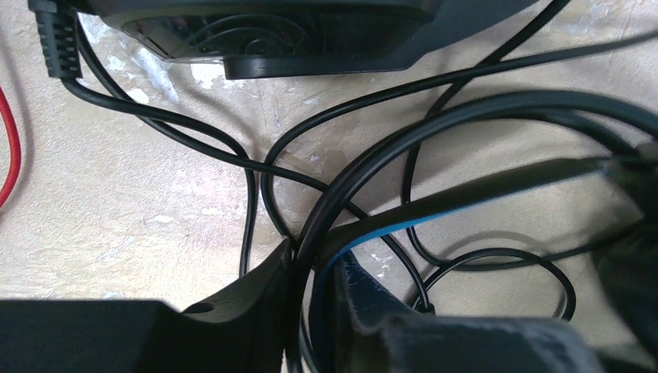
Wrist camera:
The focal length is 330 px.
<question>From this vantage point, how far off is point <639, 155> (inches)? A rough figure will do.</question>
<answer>around 5in</answer>
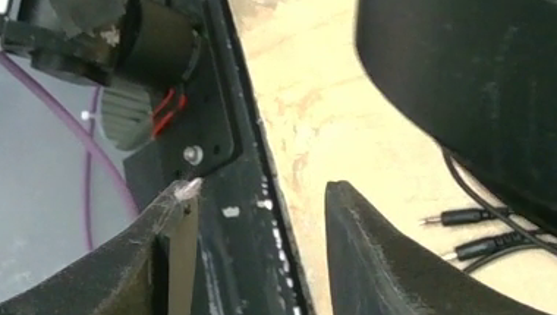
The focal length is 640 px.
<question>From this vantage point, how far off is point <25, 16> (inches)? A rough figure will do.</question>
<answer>around 14in</answer>
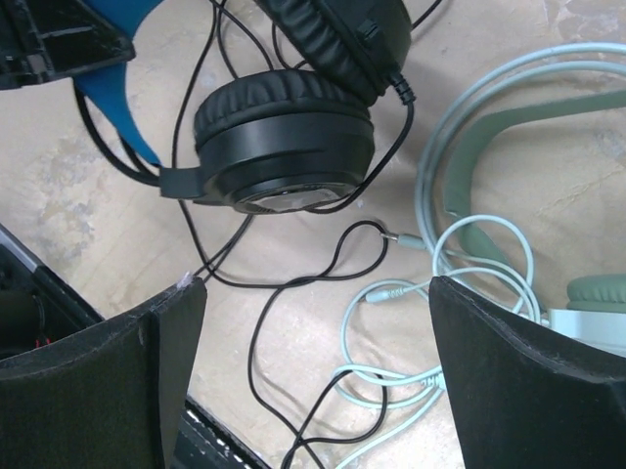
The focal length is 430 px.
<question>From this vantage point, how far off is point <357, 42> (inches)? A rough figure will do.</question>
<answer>around 8in</answer>
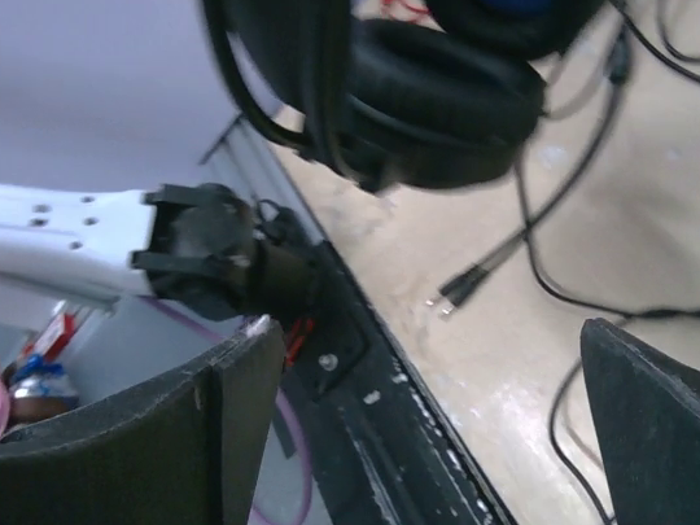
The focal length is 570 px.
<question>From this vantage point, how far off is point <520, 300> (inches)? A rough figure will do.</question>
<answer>around 14in</answer>
